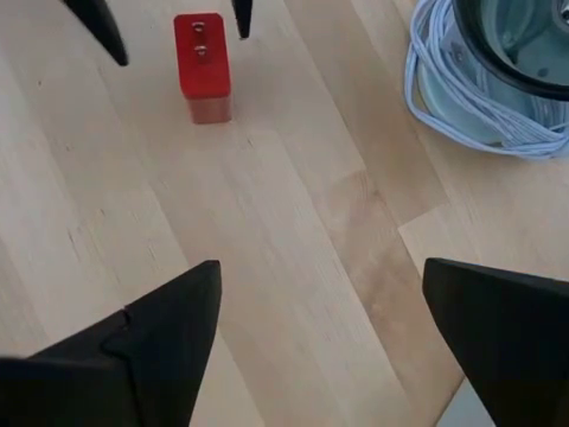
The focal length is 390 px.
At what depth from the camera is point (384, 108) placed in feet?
0.925

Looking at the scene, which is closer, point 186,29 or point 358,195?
point 186,29

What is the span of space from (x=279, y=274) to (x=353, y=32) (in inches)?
7.35

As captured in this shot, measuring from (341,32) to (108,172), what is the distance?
193 mm

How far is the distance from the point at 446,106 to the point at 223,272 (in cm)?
19.6

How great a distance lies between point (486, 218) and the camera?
0.283 metres

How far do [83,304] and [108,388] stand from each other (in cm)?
21.5

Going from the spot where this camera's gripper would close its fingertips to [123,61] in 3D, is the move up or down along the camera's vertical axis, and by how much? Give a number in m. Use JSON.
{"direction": "up", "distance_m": 0.093}

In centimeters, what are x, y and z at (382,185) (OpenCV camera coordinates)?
(7.1, -2.0, 27.5)

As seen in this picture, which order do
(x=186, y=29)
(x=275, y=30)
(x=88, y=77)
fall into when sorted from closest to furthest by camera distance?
(x=186, y=29)
(x=88, y=77)
(x=275, y=30)

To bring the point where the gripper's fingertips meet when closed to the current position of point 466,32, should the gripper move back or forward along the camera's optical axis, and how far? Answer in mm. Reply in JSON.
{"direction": "forward", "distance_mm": 50}

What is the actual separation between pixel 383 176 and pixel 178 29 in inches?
6.42

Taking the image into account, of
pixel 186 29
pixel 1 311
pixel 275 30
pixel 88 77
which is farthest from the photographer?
pixel 275 30

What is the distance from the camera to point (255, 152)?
10.47 inches

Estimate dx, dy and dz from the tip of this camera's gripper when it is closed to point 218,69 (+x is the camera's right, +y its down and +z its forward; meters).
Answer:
(-0.049, -0.098, 0.104)

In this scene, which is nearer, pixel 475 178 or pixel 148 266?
pixel 148 266

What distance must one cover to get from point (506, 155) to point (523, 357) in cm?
26.7

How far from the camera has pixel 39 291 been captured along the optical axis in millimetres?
239

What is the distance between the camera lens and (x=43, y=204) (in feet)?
0.802

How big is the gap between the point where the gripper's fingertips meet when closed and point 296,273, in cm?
15.4

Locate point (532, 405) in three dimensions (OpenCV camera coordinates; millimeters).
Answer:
(44, 34, 66)

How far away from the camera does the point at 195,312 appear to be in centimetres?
8.5

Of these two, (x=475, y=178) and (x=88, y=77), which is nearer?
(x=88, y=77)

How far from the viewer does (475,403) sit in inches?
9.77

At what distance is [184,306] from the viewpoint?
7.9 centimetres

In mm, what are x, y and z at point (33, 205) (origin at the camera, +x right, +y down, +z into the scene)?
(-158, -5, 244)

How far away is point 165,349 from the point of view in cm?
7.1
